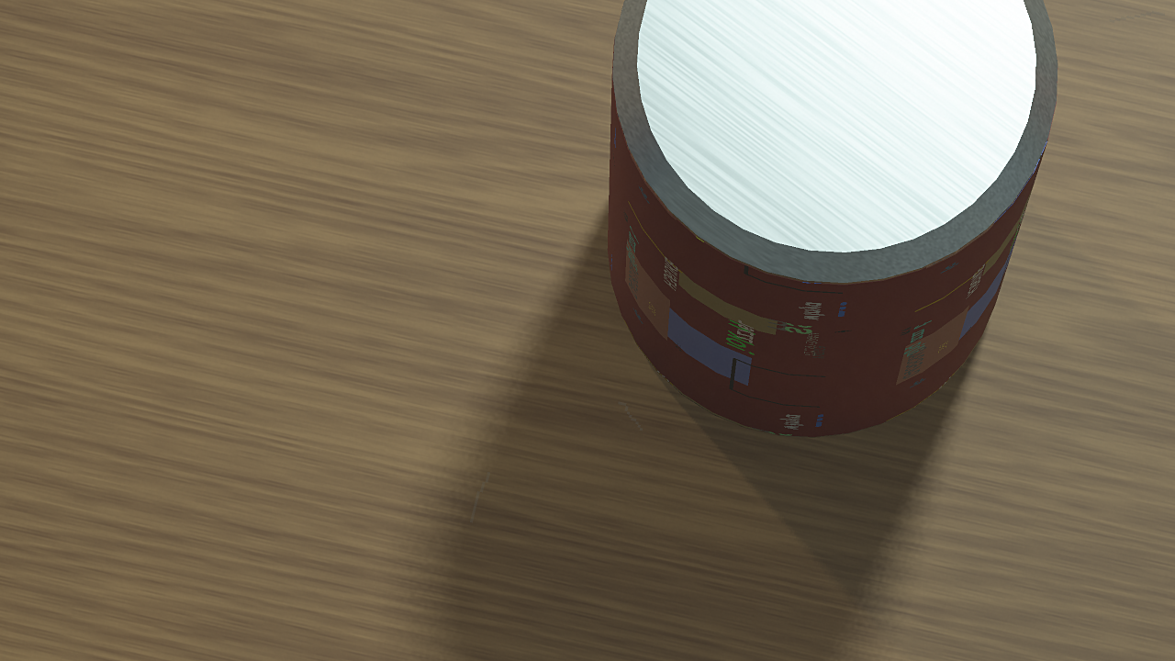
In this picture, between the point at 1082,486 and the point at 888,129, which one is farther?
the point at 1082,486

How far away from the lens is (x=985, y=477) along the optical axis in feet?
2.80

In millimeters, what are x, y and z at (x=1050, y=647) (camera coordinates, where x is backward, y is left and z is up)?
(-846, -85, -58)

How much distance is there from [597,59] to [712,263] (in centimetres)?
12.0

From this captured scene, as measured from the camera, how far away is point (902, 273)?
75.4 centimetres

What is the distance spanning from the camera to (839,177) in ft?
2.48

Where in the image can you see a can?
(820,196)

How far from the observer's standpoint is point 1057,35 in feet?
2.88

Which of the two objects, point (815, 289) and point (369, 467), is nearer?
point (815, 289)

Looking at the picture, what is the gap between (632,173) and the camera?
2.522 ft

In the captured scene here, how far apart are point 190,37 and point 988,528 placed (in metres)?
0.18

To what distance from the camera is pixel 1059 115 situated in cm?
87.4

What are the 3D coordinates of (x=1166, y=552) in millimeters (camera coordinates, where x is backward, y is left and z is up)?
(-851, -107, -41)

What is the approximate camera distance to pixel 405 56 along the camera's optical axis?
2.875 feet

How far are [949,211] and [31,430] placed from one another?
0.644 feet

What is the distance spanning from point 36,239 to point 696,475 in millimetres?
132

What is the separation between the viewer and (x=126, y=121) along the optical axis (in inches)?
34.36
